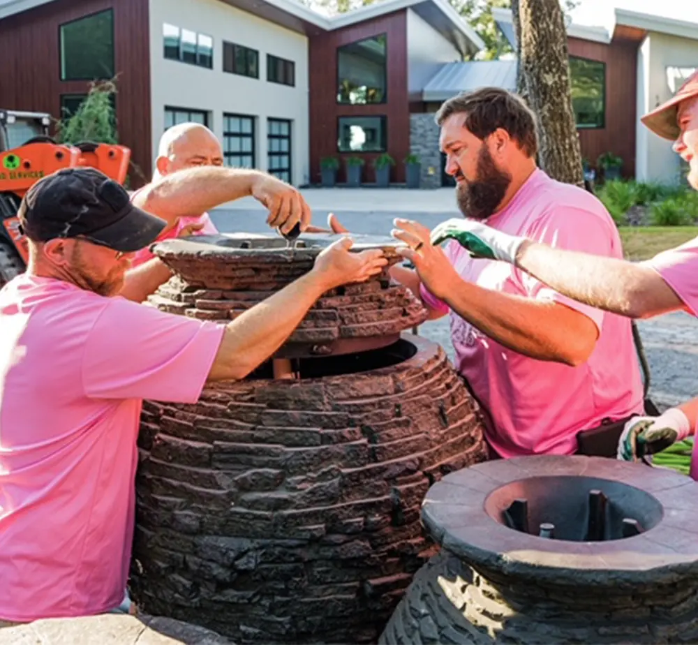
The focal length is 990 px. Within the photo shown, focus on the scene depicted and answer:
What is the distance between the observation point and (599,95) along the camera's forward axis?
28797 mm

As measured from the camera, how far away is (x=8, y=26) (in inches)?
916

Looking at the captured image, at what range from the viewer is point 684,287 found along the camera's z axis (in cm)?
235

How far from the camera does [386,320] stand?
2.80 m

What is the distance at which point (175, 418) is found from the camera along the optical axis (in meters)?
2.67

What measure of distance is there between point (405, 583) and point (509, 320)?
831 mm

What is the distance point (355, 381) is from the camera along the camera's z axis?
8.72ft

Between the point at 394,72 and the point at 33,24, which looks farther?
the point at 394,72

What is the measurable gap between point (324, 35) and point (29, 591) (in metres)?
30.2

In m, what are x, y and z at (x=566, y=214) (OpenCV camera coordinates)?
(0.68, -0.34, 3.09)

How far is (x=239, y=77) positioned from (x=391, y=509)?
84.1 feet

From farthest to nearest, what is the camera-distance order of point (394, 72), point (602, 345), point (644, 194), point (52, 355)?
1. point (394, 72)
2. point (644, 194)
3. point (602, 345)
4. point (52, 355)

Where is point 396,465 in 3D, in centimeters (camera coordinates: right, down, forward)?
(13, 38, 260)

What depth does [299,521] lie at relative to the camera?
2486 millimetres

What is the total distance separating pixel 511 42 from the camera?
28.5 meters

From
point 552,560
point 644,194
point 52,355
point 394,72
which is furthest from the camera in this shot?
point 394,72

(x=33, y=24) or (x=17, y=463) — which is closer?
(x=17, y=463)

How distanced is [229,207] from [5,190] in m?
12.5

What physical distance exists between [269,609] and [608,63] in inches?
1102

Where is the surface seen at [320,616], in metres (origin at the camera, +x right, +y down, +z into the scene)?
(-0.07, 0.76, 2.54)

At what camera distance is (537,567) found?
6.31 ft

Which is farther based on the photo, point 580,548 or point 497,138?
point 497,138

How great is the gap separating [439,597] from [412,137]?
3027 centimetres
